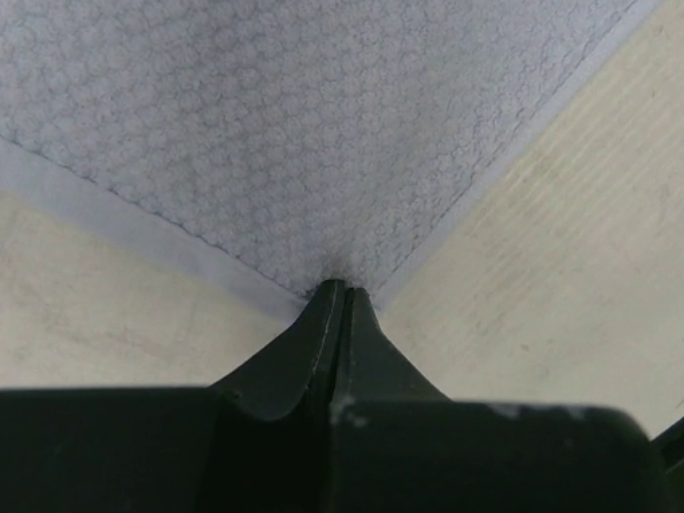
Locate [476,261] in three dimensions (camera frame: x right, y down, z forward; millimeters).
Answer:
(40, 2, 153)

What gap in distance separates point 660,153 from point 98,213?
0.148 meters

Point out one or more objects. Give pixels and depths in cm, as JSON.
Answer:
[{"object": "towel", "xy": [311, 71], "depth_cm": 11.5}]

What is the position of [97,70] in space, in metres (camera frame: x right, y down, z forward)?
(-0.051, -0.039, 0.109)

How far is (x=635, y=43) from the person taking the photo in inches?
4.78

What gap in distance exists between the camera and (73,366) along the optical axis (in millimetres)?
155

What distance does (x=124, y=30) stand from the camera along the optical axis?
0.106 m

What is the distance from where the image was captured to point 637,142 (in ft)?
0.451

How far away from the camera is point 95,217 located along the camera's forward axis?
5.06 inches

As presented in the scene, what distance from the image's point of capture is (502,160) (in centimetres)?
13.5

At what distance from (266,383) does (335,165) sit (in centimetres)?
6.4

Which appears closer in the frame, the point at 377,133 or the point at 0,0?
the point at 0,0

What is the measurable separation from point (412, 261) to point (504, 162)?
0.122 ft

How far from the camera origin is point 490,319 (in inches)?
6.61

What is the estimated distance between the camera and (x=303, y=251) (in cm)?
14.2

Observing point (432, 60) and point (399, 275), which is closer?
point (432, 60)

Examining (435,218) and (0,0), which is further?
(435,218)

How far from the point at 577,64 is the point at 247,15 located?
0.255 ft
